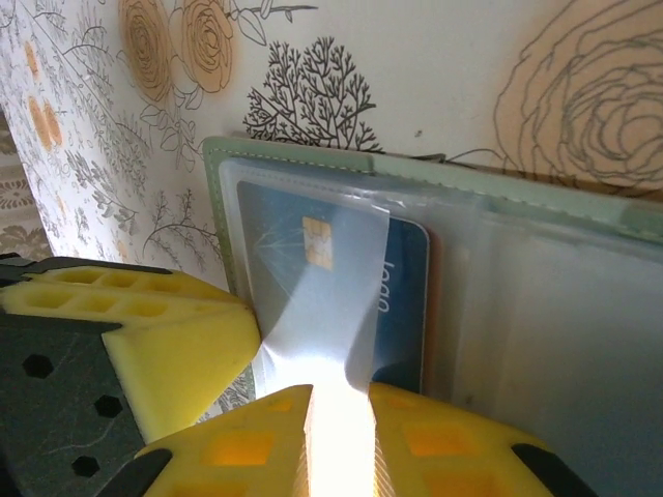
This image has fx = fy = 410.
Figure out the distance from the fingertips to the blue credit card at (405,290).
approx. 0.033 meters
In the wrist view, how should the gripper be shifted to sit in line with the grey-green card holder at (540,193)?
0.030 meters to the right and 0.054 meters up
